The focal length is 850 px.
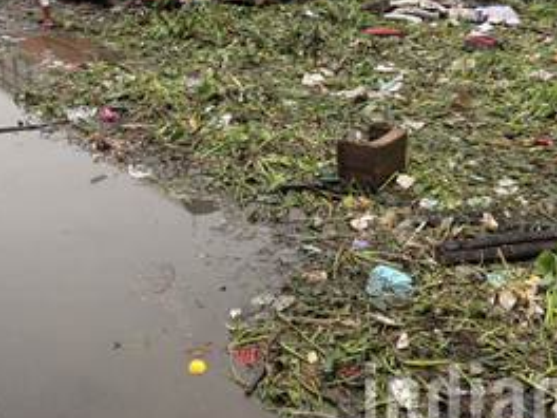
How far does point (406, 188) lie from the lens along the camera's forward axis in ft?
19.2

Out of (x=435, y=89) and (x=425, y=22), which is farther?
(x=425, y=22)

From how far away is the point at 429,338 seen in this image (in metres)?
4.02

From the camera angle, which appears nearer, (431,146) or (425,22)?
(431,146)

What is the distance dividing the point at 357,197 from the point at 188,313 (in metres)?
1.78

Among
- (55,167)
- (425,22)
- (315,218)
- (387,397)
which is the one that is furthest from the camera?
(425,22)

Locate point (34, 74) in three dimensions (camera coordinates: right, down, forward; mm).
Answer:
(-2880, -1582, 9809)

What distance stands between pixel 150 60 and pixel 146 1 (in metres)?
3.28

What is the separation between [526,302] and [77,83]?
20.4 ft

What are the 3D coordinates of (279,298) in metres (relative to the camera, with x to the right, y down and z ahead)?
(0.00, 0.45, 4.45)

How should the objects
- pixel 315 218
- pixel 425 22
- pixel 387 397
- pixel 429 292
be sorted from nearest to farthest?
1. pixel 387 397
2. pixel 429 292
3. pixel 315 218
4. pixel 425 22

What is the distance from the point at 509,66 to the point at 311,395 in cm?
648

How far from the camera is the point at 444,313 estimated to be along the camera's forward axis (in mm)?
4240

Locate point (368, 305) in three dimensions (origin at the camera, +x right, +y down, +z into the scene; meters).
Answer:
(0.44, 0.47, 4.33)

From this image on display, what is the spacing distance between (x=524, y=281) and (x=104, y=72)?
6.23m

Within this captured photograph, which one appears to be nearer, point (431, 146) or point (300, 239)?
point (300, 239)

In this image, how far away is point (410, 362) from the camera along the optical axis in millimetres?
3851

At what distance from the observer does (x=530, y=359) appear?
12.7 feet

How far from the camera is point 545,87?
821 cm

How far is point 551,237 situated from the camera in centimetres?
492

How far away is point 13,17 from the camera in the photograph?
14.1 meters

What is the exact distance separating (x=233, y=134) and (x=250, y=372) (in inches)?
134

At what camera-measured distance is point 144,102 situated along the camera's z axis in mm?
8176
